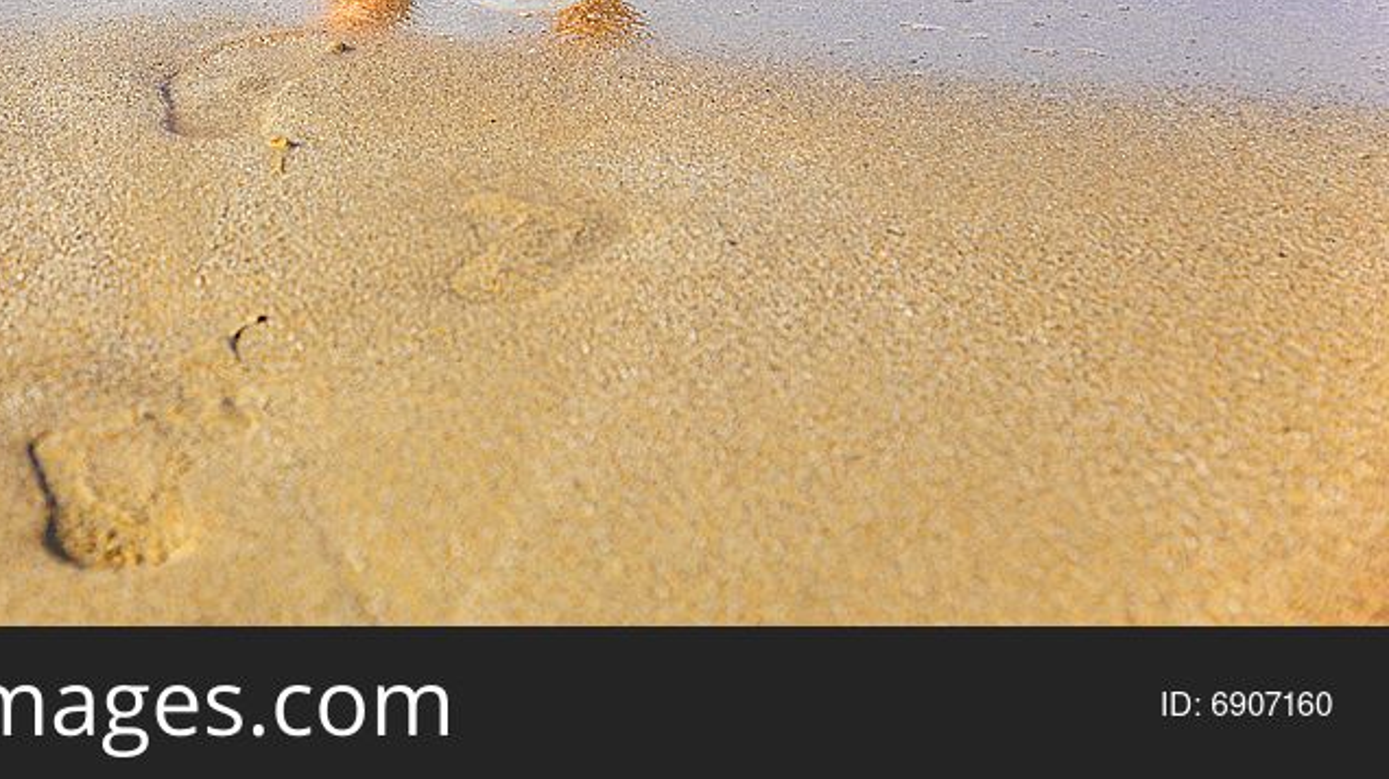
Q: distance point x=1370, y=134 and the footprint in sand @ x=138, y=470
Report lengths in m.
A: 0.97
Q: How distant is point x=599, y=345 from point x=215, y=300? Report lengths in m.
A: 0.25
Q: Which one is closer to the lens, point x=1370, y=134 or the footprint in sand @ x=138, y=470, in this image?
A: footprint in sand @ x=138, y=470
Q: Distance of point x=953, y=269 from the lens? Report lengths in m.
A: 1.91
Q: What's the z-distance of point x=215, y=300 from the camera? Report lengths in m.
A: 1.87
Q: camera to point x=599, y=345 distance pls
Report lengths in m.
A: 1.82
